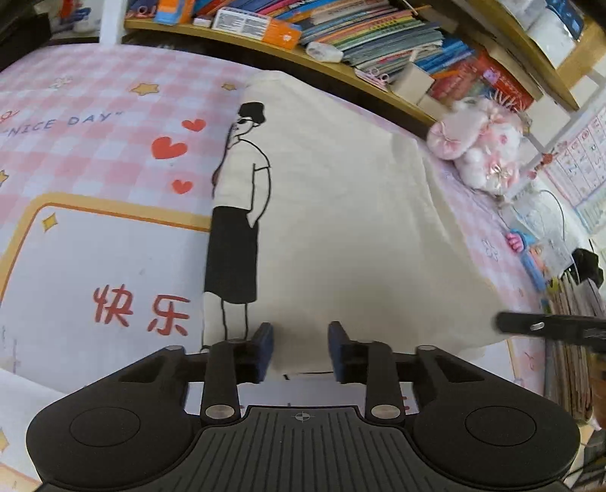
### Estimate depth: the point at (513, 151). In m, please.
0.398 metres

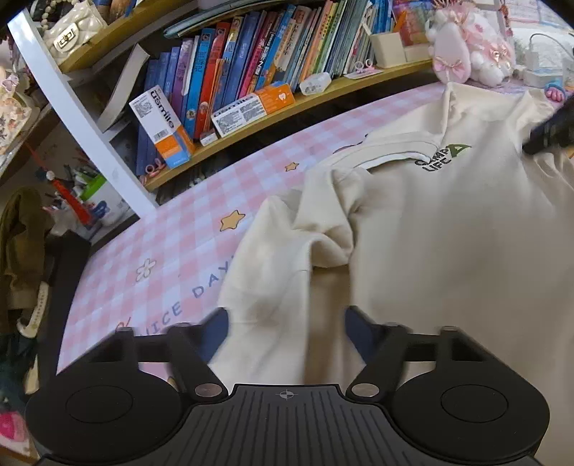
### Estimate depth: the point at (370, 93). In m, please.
0.432 metres

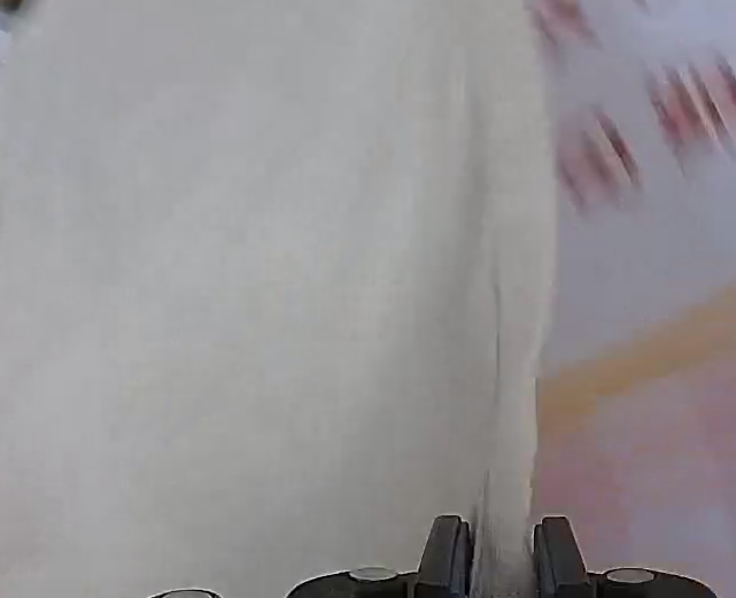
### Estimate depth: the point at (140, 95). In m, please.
0.460 metres

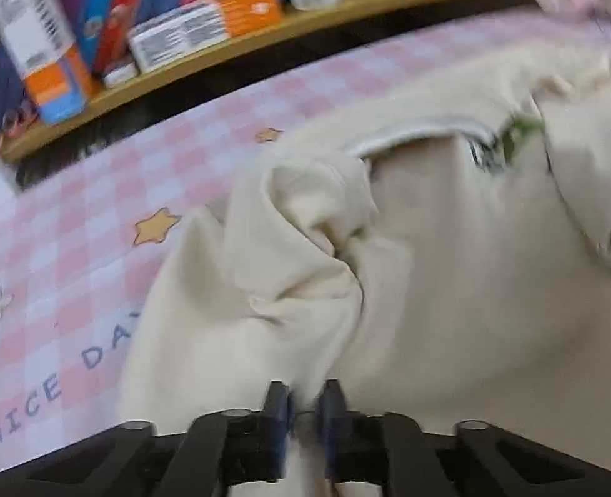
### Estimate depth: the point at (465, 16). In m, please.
0.458 metres

